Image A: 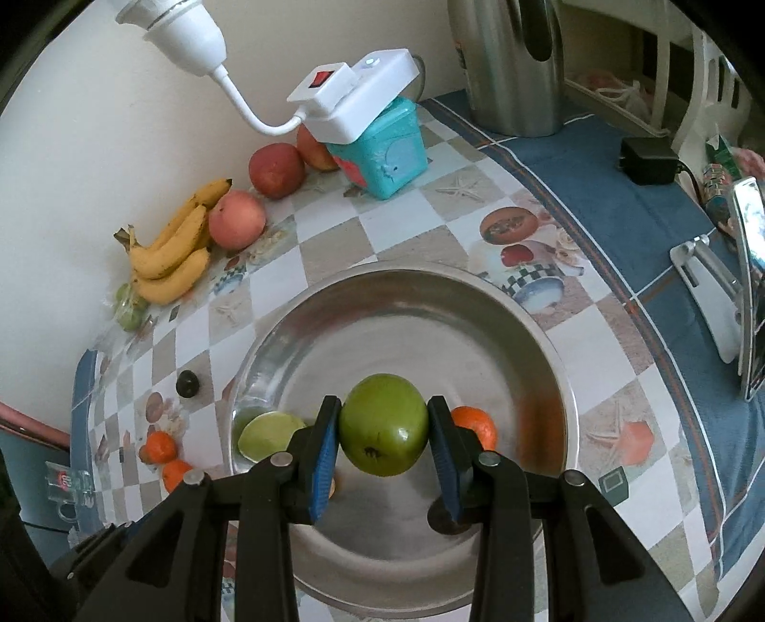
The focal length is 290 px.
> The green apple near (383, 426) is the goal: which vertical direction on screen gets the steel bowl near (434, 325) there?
down
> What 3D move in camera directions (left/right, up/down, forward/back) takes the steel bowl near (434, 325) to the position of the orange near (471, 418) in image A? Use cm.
1.2 right, 5.1 down, 5.4 back
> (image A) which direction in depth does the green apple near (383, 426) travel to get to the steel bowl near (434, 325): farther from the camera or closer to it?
farther
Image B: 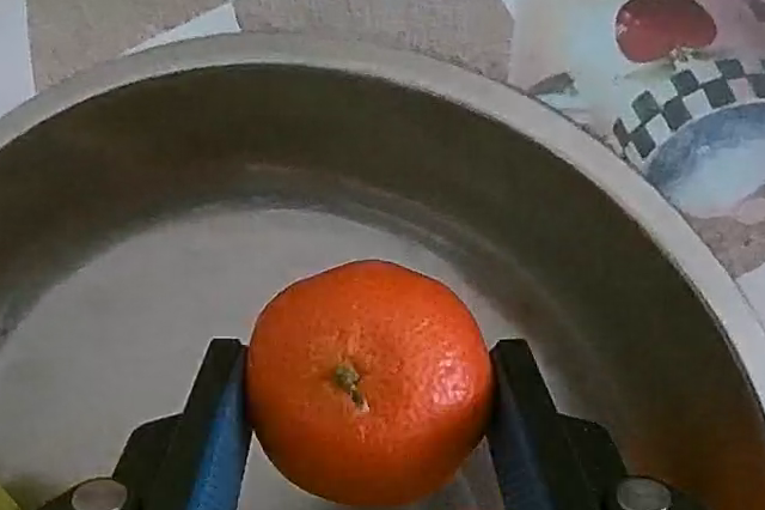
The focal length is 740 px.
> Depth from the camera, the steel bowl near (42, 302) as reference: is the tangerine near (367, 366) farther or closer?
closer
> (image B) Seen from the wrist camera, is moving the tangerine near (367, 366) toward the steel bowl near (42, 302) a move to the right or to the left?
left
